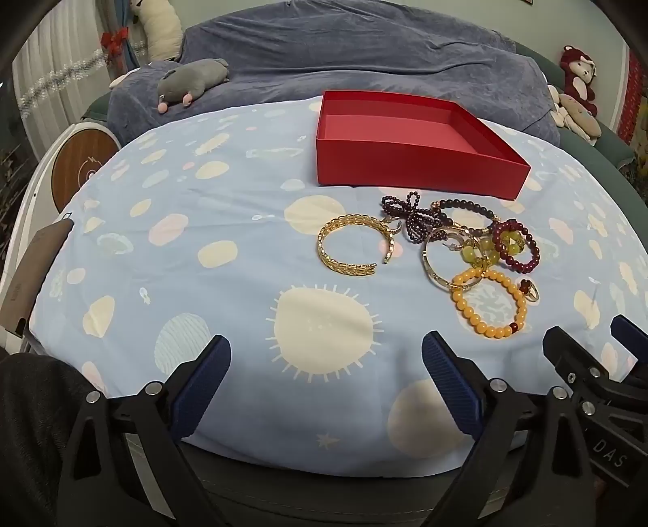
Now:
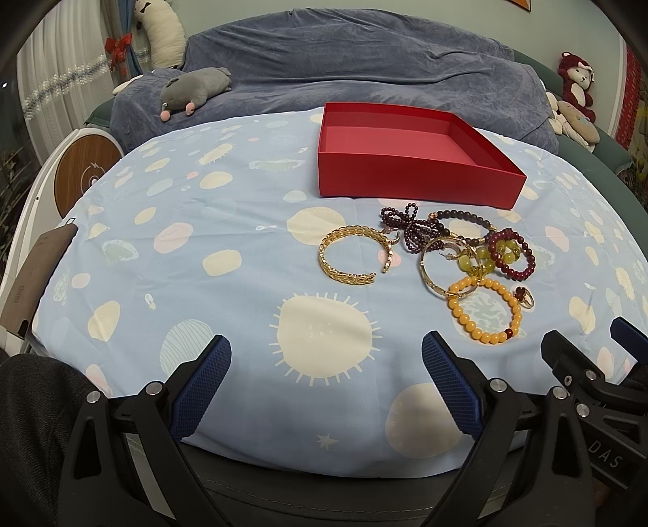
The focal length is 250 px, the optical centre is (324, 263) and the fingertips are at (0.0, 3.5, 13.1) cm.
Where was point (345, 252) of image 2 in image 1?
[344, 242]
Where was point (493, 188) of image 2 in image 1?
[496, 177]
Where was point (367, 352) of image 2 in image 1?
[368, 347]
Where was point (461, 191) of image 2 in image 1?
[464, 180]
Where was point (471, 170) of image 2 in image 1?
[474, 159]
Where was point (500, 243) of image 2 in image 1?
[505, 234]
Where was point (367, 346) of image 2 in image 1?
[368, 340]
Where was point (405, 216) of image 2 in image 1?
[407, 205]
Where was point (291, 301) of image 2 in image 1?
[289, 294]
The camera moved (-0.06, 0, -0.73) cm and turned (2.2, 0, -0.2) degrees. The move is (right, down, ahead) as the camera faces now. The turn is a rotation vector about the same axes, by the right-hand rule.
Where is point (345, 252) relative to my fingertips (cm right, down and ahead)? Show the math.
In image 1: (344, 242)
Lens distortion: small
Without the rotation = (344, 242) rotated by (-2.2, 0, 0.2) degrees = (344, 252)
Parallax in x = 344 − 345 = -1 px, too small to triangulate
Estimated depth ≈ 20.2 cm
Right of the camera = (x − centre x) × depth / focal length = (345 − 324) × 20.2 / 250 = 1.7 cm
Down from the camera = (y − centre y) × depth / focal length = (252 − 263) × 20.2 / 250 = -0.9 cm
From the fingertips = (right, down, depth) − fingertips = (1.7, -0.9, 20.2) − (0.0, 3.5, 13.1) = (1.7, -4.4, 7.1) cm
Between the fingers? no
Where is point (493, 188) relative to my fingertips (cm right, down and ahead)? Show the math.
In image 1: (496, 177)
Lens distortion: too large to triangulate
Estimated depth ≈ 22.2 cm
Right of the camera ≈ 18.7 cm
Down from the camera ≈ -8.3 cm
From the fingertips = (right, down, depth) − fingertips = (18.7, -8.3, 22.2) − (0.0, 3.5, 13.1) = (18.7, -11.8, 9.1) cm
Between the fingers? no
